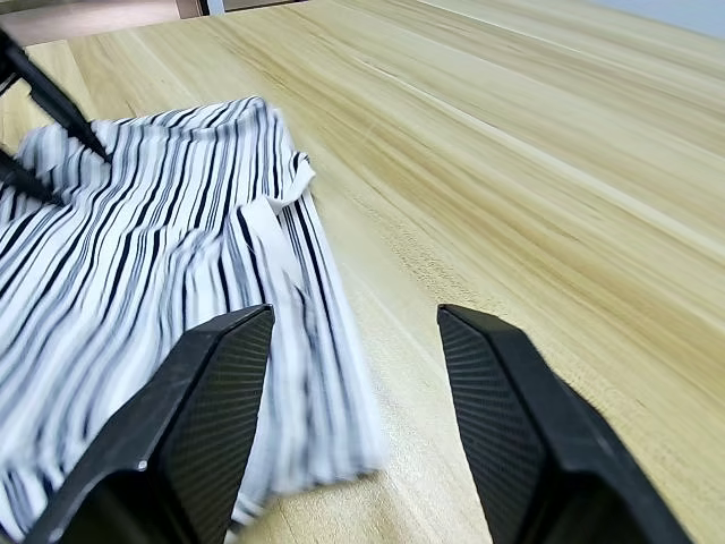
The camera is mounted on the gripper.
Prompt: Who's closer to the camera, pixel (612, 305) or pixel (576, 231)?
Response: Pixel (612, 305).

Prompt: Okay, pixel (280, 88) versus the shirt at (147, 295): which one's closer to the camera?
Response: It's the shirt at (147, 295).

Prompt: please estimate depth for pixel (366, 449)
Response: Its depth is about 14.4 cm.

